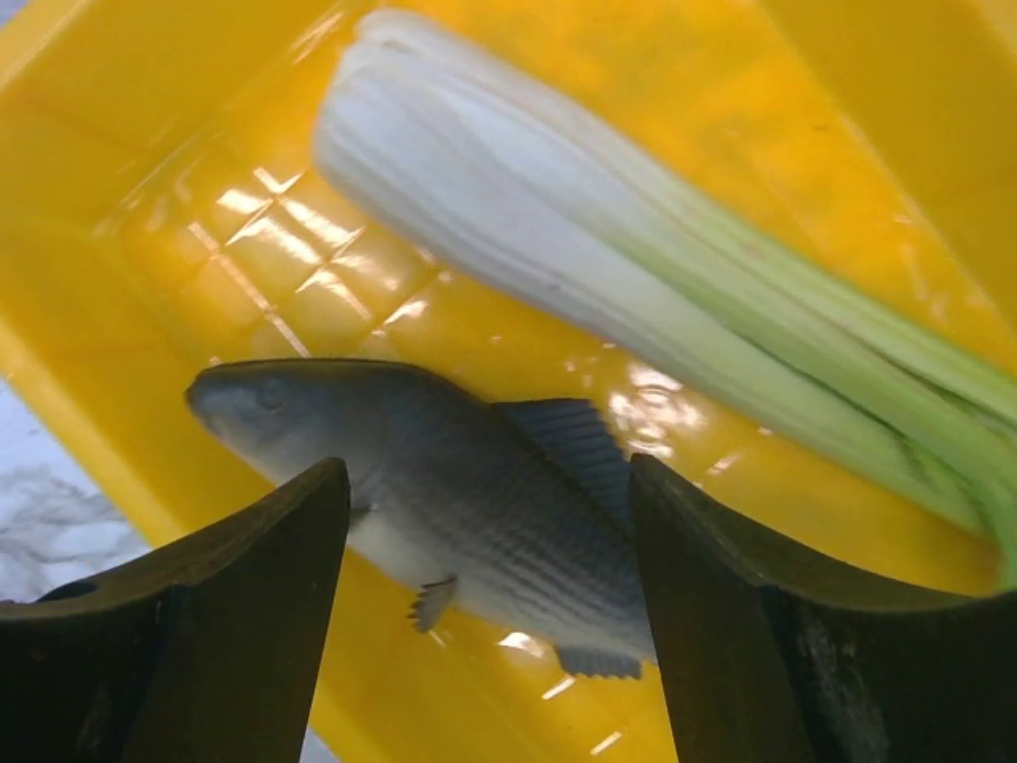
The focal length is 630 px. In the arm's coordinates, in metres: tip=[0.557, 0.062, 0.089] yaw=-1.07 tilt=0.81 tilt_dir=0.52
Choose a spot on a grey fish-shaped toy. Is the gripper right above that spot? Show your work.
Grey fish-shaped toy: pixel (488, 504)
Spot straight below the gripper: (494, 444)
Error right in the picture ≈ -0.001 m
Error up in the picture ≈ -0.017 m
Picture right, in the arm's axes = (cos(yaw), sin(yaw)) = (cos(-1.07), sin(-1.07)) = (0.480, -0.877)
Picture up, in the arm's axes = (-sin(yaw), cos(yaw)) = (0.877, 0.480)
Move = error right · picture right + error up · picture up = -0.001 · (0.480, -0.877) + (-0.017) · (0.877, 0.480) = (-0.015, -0.007) m
Goal = tip + move = (0.557, 0.062) + (-0.015, -0.007) = (0.542, 0.055) m
Length of the move = √((-0.015)² + (-0.007)²) = 0.017 m
Lined up (within 0.02 m)? 0.017 < 0.02, so yes
